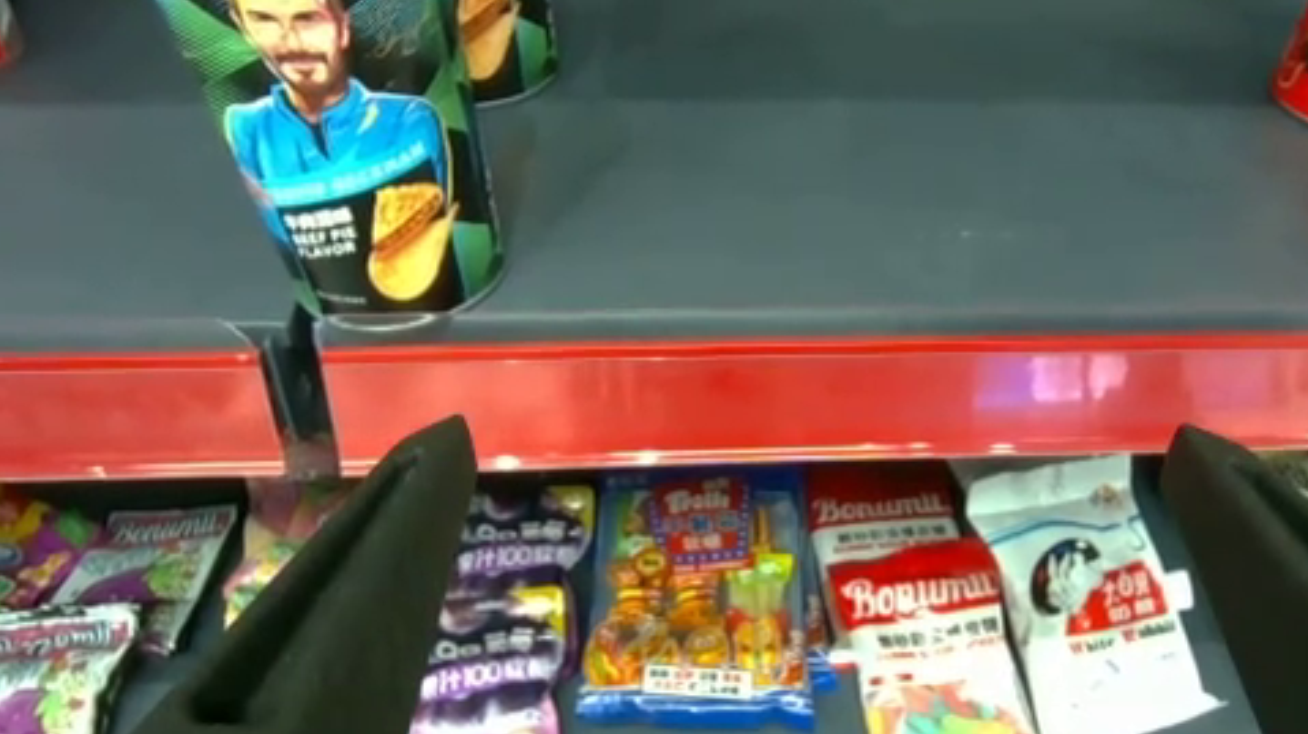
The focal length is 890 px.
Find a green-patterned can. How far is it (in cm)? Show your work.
Pixel: (326, 64)
Edge pixels: (239, 164), (473, 120)
Apparent span = sqrt((473 - 239)**2 + (164 - 120)**2) = 238 px
Real span ~ 6.1 cm
Distance = focal length * real span / apparent span = 890 * 6.1 / 238 = 22.8 cm
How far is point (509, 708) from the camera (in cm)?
60.7
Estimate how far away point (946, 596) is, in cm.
64.5
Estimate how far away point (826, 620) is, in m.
0.659
